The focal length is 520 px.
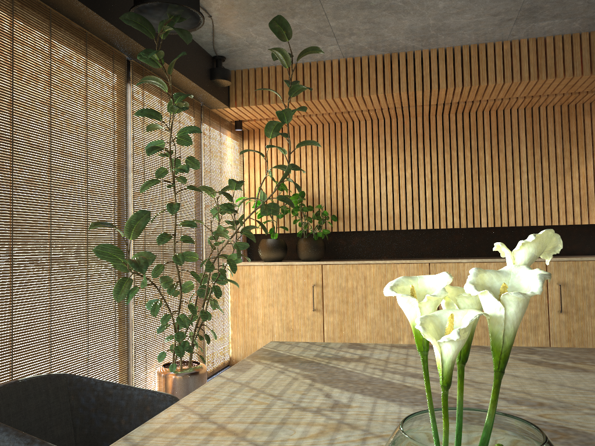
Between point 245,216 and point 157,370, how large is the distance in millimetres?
2918

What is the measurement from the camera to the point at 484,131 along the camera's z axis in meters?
6.36

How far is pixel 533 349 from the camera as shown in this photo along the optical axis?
98.9 inches

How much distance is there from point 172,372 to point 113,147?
1.95m

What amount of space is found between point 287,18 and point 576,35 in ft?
9.42

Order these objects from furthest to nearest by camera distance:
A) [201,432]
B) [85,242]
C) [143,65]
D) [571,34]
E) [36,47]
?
[571,34] → [143,65] → [85,242] → [36,47] → [201,432]

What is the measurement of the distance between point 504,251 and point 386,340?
17.0 ft

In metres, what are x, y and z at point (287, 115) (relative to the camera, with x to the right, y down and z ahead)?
(-0.08, -0.85, 4.10)

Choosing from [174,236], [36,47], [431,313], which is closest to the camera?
[431,313]

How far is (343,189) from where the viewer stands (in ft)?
22.7

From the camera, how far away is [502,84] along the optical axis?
5.26 metres

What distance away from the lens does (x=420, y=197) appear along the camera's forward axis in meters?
6.47

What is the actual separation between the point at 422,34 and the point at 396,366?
3802 mm

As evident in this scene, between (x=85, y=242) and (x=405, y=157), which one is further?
(x=405, y=157)

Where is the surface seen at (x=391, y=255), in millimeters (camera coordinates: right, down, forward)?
(1232, 428, 6723)

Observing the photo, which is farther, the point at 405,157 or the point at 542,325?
the point at 405,157

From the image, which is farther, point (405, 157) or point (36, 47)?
point (405, 157)

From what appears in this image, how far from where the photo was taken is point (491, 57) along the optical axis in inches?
207

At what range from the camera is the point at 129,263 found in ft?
11.8

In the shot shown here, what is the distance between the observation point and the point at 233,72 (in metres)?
5.90

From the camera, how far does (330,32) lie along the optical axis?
4918 mm

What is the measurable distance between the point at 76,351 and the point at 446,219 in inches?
184

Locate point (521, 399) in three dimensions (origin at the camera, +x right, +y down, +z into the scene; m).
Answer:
(0.74, 0.59, 1.71)
